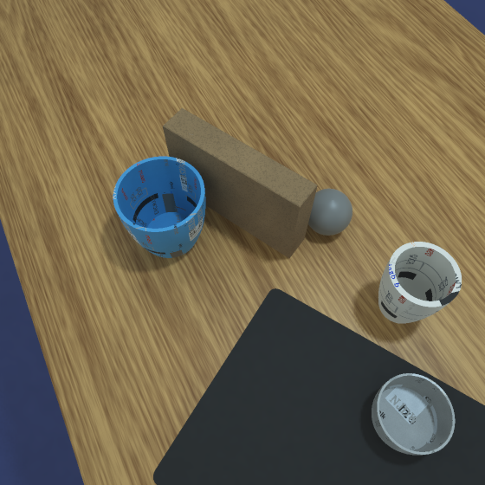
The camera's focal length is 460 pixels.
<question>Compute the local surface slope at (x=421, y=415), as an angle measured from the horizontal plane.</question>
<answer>0°.</answer>
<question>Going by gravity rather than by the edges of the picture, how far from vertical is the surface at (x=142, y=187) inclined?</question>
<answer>7°.</answer>
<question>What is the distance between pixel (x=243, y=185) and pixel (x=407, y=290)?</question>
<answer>19 centimeters.</answer>
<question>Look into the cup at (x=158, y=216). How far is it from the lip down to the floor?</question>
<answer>7 centimeters.</answer>
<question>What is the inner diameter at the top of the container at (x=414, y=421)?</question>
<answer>6 centimeters.</answer>
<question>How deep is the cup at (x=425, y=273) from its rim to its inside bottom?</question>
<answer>7 centimeters.</answer>
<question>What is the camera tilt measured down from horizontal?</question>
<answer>62°.</answer>
